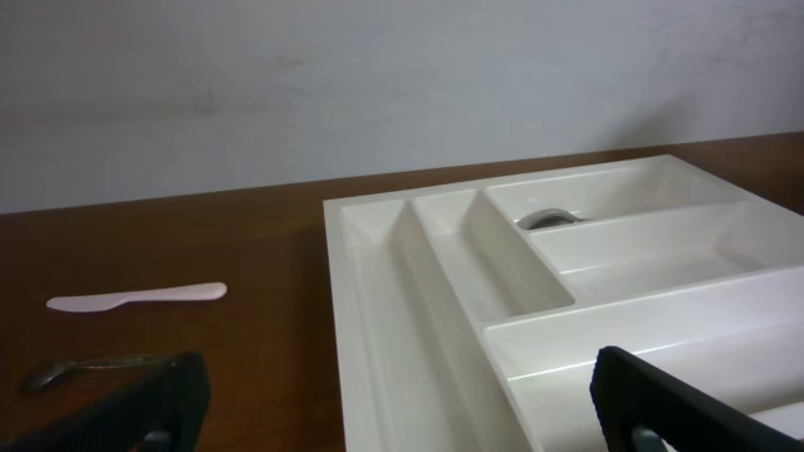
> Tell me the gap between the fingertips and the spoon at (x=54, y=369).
approx. 357 mm
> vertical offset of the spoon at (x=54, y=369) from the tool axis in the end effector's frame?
166 mm down
